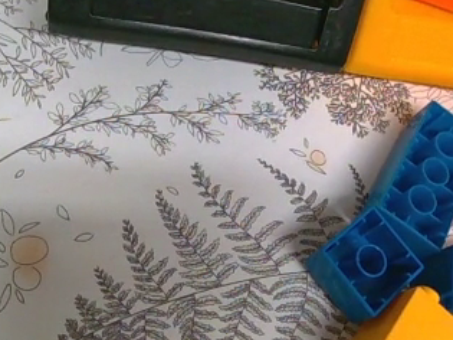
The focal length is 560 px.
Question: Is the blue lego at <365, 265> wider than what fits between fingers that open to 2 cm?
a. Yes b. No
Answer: a

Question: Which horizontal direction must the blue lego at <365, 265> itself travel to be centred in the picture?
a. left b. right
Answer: a

